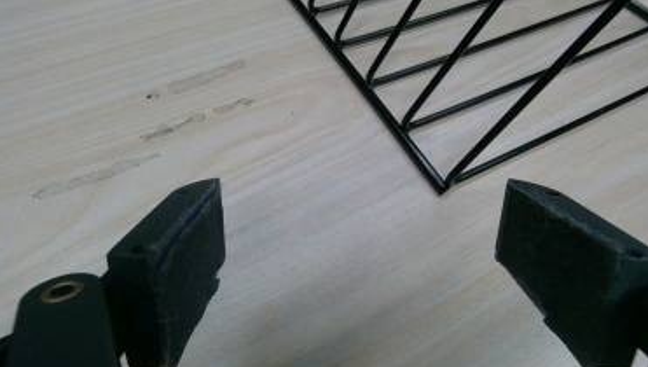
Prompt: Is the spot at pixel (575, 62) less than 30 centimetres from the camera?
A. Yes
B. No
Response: A

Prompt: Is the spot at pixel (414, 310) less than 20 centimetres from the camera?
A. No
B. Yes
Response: B

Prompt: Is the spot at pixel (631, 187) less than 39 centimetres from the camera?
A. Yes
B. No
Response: A

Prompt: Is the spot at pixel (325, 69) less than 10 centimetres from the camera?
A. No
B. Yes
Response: A

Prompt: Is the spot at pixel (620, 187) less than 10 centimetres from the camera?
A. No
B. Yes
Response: A

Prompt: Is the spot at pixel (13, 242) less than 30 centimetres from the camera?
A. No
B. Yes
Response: B

